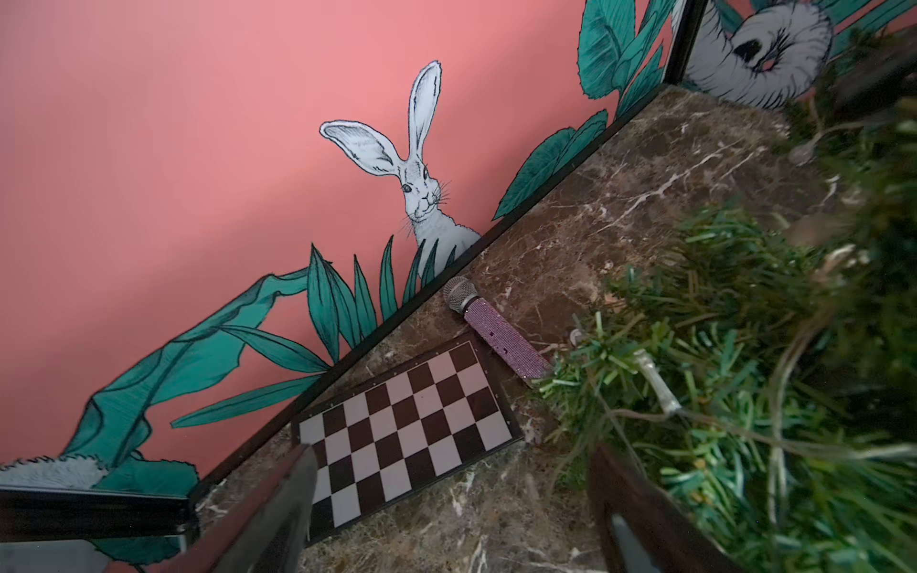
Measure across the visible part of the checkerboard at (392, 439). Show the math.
True size ≈ 14.4 cm
Edge pixels: (365, 383), (417, 490)
Size in the image = sqrt((417 - 365)^2 + (490 - 383)^2) = 119 px
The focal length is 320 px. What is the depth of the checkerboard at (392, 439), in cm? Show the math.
Depth = focal length * true size / size in the image = 320 * 14.4 / 119 = 38.7 cm
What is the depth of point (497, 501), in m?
0.37
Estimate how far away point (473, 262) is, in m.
0.56
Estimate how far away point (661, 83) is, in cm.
75.0
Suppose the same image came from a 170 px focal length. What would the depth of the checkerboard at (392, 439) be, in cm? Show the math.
Depth = focal length * true size / size in the image = 170 * 14.4 / 119 = 20.6 cm
